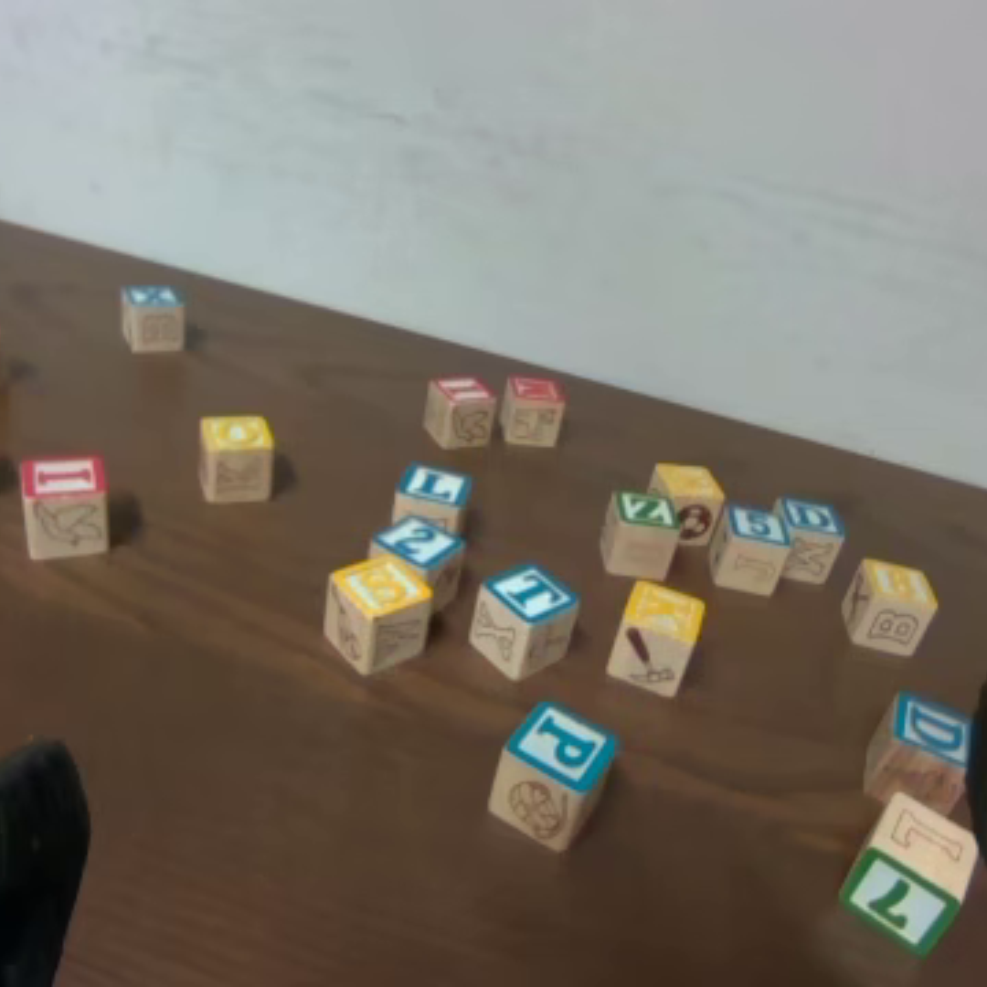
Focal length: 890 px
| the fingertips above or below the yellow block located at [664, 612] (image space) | below |
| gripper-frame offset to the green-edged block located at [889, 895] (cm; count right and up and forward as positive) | (+11.8, -16.5, +13.3) |
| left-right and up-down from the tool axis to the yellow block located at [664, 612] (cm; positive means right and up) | (+5.8, -12.5) |
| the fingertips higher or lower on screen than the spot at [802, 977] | higher |
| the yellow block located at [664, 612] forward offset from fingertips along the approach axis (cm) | 23.7 |
